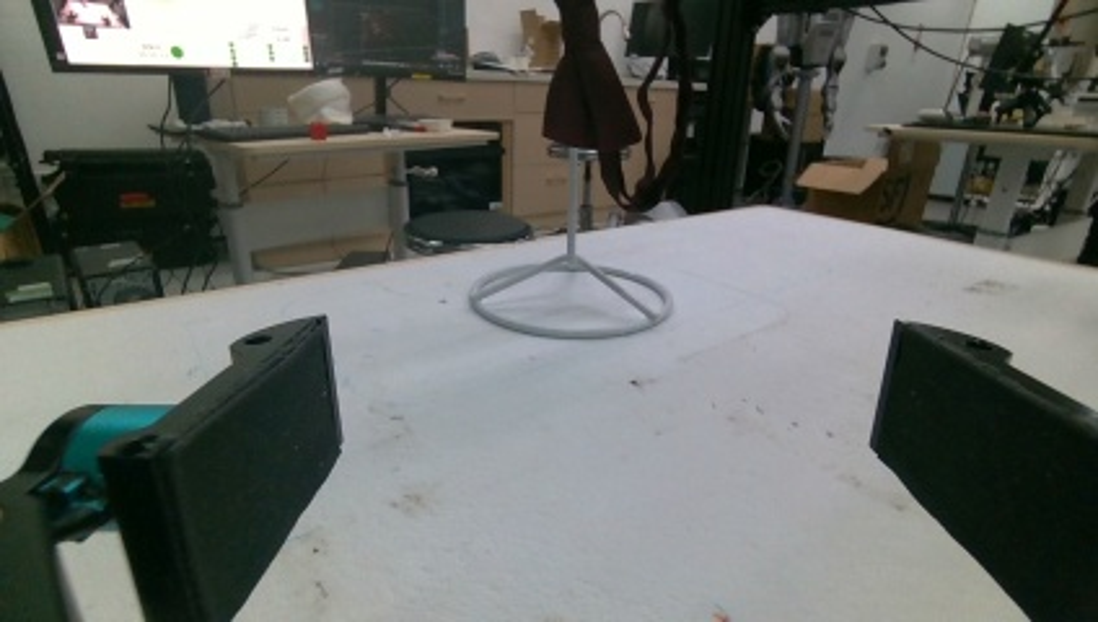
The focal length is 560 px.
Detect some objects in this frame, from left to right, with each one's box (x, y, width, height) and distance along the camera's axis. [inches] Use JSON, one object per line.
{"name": "white desk", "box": [0, 207, 1098, 415], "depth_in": 8.7}
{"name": "black storage box", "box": [0, 254, 73, 67], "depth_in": 44.9}
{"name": "cardboard box", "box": [0, 205, 41, 54], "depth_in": 71.5}
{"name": "computer monitor", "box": [31, 0, 282, 73], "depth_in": 49.0}
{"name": "black storage box", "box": [44, 150, 171, 117], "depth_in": 89.7}
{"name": "black storage box", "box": [73, 241, 90, 67], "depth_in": 52.2}
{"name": "white desk", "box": [199, 130, 301, 152], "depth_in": 49.8}
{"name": "white cap", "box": [287, 78, 65, 46], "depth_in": 66.1}
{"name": "computer monitor", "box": [306, 0, 160, 80], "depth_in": 68.4}
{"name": "wooden drawer cabinet", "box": [391, 80, 122, 42], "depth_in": 103.6}
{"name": "black round stool", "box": [404, 210, 129, 44], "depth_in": 52.1}
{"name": "wooden drawer cabinet", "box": [508, 161, 62, 57], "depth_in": 121.6}
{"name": "wooden drawer cabinet", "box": [515, 83, 34, 31], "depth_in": 113.2}
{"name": "cardboard box", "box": [798, 140, 142, 88], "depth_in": 88.8}
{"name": "white desk", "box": [870, 124, 228, 125], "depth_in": 66.8}

